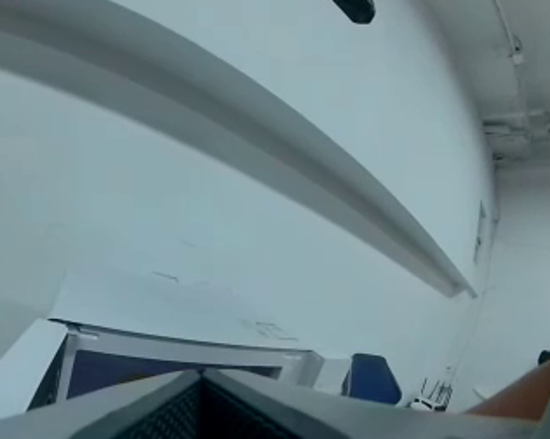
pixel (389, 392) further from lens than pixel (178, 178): Yes
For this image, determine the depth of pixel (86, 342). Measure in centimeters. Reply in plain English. The camera sees pixel (86, 342) at a depth of 18.6 cm.
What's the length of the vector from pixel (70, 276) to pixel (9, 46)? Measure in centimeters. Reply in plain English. The distance from pixel (70, 276) to pixel (9, 46) is 58.2 cm.
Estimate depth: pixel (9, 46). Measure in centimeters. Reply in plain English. Judging by eye, pixel (9, 46) is 34.7 cm from the camera.
